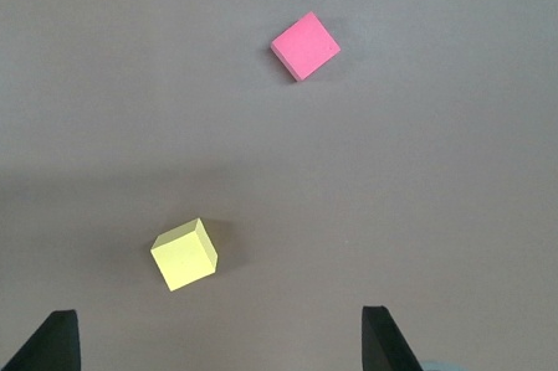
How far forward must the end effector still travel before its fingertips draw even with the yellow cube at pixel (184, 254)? 423 mm
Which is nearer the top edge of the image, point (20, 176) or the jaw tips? point (20, 176)
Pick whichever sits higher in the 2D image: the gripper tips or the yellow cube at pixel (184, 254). the yellow cube at pixel (184, 254)
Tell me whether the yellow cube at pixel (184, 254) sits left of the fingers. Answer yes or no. yes
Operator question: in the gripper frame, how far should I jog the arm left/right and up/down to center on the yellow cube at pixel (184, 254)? left 70 mm, then down 131 mm
